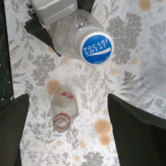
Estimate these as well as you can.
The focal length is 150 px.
Query: Is the fingertip distance to the small bottle @ (63, 112) shorter than 10 inches?
Result: Yes
